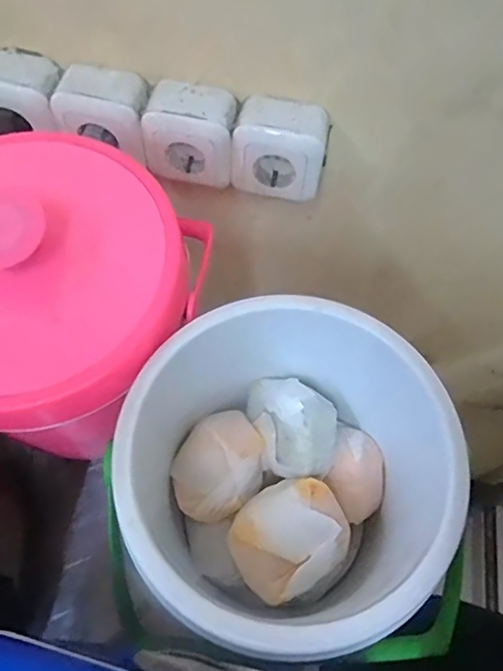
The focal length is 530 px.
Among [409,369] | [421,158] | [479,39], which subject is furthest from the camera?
[421,158]

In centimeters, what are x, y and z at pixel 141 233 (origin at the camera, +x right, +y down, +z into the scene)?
(-7.4, -6.9, 35.7)

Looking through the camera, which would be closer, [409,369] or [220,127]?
[409,369]

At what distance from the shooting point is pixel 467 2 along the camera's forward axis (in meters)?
0.383

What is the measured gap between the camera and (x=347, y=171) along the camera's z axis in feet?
1.717

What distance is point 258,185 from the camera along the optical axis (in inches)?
19.27

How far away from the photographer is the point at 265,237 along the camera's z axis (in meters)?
0.622

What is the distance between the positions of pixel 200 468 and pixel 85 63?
36.6 centimetres

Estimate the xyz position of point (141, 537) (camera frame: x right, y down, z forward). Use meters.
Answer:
(-0.062, 0.112, 0.295)

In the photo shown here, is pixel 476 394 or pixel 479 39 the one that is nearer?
pixel 479 39

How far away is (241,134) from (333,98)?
8.7 cm

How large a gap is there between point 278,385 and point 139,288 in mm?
156

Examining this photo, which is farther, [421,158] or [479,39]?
[421,158]

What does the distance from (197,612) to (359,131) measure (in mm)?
412

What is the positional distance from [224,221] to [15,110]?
238mm

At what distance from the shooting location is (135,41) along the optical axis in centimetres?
45.1

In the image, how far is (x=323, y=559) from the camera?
38.8 centimetres

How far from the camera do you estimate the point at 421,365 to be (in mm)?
343

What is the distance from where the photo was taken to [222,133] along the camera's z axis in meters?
0.457

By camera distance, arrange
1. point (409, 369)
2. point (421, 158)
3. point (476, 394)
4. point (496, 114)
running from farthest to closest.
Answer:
point (476, 394), point (421, 158), point (496, 114), point (409, 369)

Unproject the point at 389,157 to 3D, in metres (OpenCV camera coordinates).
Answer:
(0.131, -0.169, 0.503)

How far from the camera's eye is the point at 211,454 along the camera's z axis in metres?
0.421

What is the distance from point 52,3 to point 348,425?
17.32 inches
